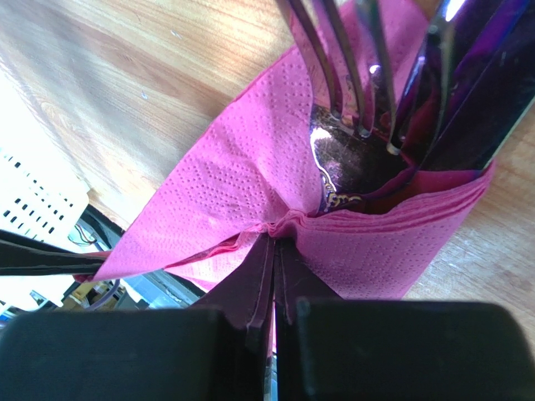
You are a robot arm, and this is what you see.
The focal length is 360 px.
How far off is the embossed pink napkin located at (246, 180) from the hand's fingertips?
Approximately 4.5 cm.
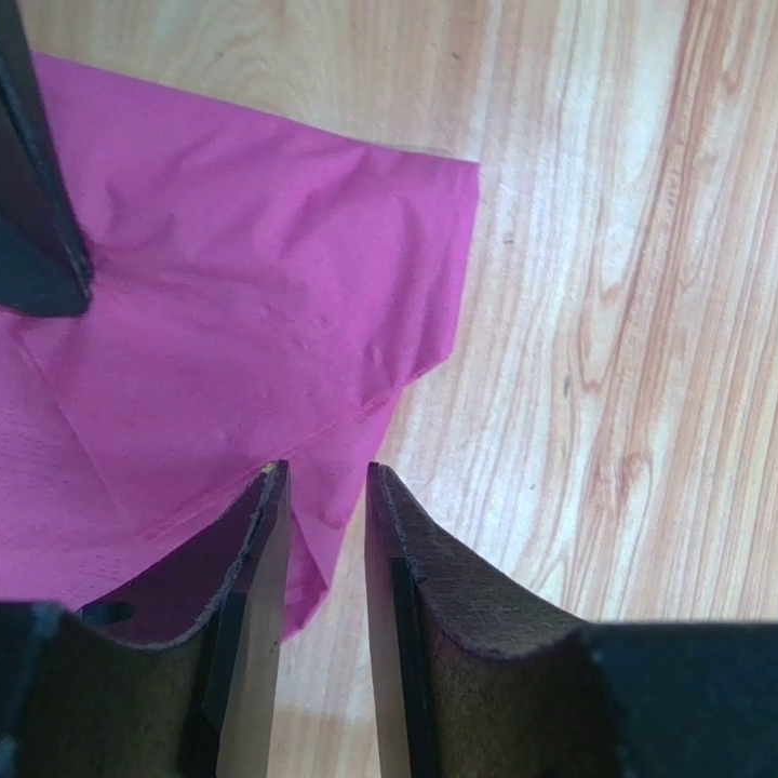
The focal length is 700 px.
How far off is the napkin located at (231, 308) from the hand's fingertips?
Approximately 5.2 cm.
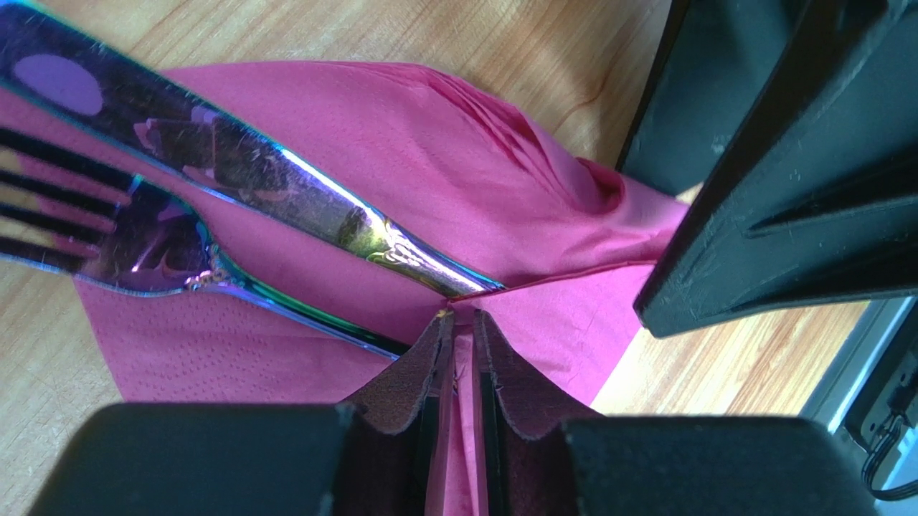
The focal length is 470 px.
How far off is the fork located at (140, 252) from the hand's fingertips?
Approximately 8.9 cm.
